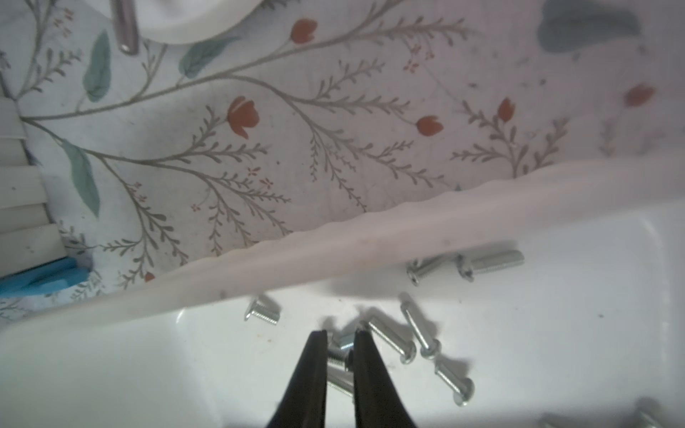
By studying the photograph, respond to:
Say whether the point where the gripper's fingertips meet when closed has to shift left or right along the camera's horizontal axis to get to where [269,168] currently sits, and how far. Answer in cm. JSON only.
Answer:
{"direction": "left", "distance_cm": 3.3}

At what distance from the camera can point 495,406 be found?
0.12 meters

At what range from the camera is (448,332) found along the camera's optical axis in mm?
110

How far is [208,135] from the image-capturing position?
0.370 ft

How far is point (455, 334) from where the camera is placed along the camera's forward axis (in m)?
0.11

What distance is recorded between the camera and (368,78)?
97 mm

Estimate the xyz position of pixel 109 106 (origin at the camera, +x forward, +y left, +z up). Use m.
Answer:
(0.119, 0.115, 0.048)

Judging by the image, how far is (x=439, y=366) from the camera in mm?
113

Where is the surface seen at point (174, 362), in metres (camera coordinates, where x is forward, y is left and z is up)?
(0.135, 0.093, -0.081)

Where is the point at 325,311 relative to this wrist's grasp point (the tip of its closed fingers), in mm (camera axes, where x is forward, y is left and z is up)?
(21, 7, 4)

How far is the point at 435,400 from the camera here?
4.68 inches

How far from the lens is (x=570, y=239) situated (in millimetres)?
93

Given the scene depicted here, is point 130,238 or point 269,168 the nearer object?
point 269,168

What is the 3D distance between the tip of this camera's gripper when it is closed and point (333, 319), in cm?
2.2

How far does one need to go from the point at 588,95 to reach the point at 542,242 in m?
0.05

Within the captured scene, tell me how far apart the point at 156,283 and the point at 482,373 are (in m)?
0.17

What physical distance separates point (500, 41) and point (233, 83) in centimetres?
10.8

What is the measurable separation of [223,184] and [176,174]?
2.6 cm

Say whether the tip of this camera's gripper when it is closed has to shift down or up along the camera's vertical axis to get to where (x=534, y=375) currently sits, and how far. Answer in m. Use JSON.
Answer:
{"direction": "down", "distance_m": 0.019}

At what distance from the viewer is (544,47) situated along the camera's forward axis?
85 mm

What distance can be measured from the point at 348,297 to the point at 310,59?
99mm

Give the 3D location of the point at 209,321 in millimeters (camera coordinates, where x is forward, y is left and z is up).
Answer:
(129, 70, -56)

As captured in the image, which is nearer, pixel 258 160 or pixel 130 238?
pixel 258 160

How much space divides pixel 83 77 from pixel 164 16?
0.245 ft

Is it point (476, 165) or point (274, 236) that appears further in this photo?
point (274, 236)
